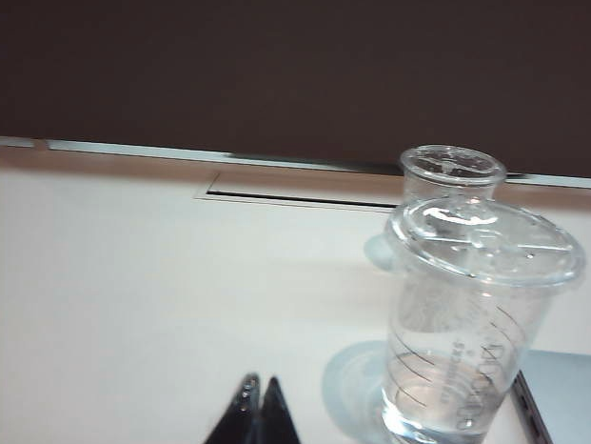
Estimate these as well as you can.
Along the camera's viewing axis, the coffee cup at pixel 473,315 is 199 mm out.
The surface at 173,361 sits 339 mm from the camera.
Measured from the camera, the surface at 197,281 is 437 mm away.
